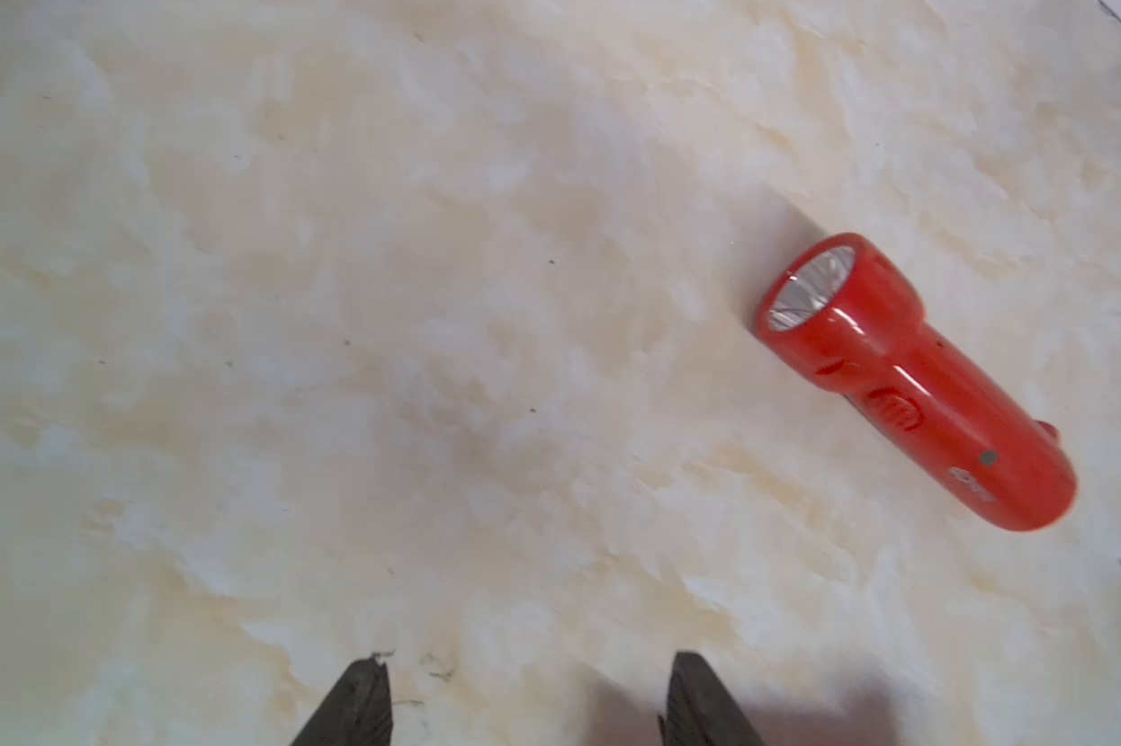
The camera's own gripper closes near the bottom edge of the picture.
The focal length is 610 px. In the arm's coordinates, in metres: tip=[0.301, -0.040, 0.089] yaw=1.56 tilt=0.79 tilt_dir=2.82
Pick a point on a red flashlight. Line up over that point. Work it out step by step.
Red flashlight: at (844, 326)
Where the gripper would land: (431, 631)
Offset right in the picture ~ 0.119 m
Offset up in the picture ~ 0.081 m
Picture right, in the arm's axes = (cos(yaw), sin(yaw)) = (cos(1.56), sin(1.56)) = (0.011, 1.000)
Picture up, in the arm's axes = (-sin(yaw), cos(yaw)) = (-1.000, 0.011)
Move = offset right * picture right + offset up * picture up = 0.119 * (0.011, 1.000) + 0.081 * (-1.000, 0.011) = (-0.080, 0.120) m
Goal = tip + move = (0.301, -0.040) + (-0.080, 0.120) = (0.221, 0.080) m
Length of the move = sqrt((-0.080)**2 + 0.120**2) = 0.144 m
Lined up before moving (within 0.02 m)? 0.144 >= 0.02, so no
